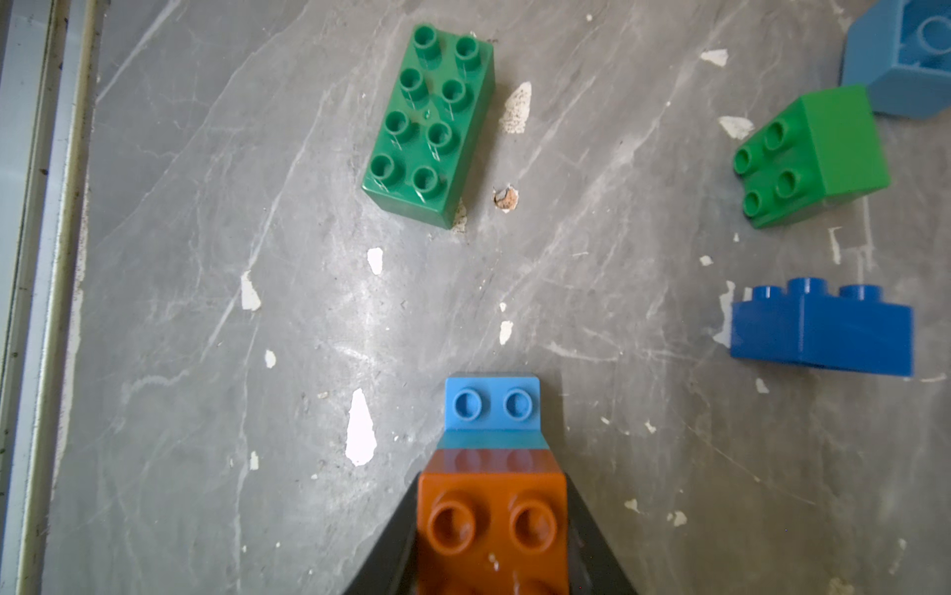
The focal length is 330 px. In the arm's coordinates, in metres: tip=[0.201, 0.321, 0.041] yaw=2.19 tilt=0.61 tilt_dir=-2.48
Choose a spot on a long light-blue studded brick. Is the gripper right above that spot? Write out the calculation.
Long light-blue studded brick: at (492, 404)
Where the gripper would land: (488, 490)
Gap right in the image ≈ 0.001 m
Gap up in the image ≈ 0.022 m
Image right, in the arm's axes = (cos(yaw), sin(yaw)) = (cos(2.19), sin(2.19)) = (-0.580, 0.814)
Image up, in the arm's axes = (-sin(yaw), cos(yaw)) = (-0.814, -0.580)
Move = gap right * image right + gap up * image up = 0.001 * (-0.580, 0.814) + 0.022 * (-0.814, -0.580) = (-0.018, -0.012) m
Target = tip + move = (0.201, 0.321) + (-0.018, -0.012) = (0.183, 0.309) m
Distance to move = sqrt((-0.018)^2 + (-0.012)^2) = 0.022 m
Lined up (within 0.02 m)? 0.022 >= 0.02, so no
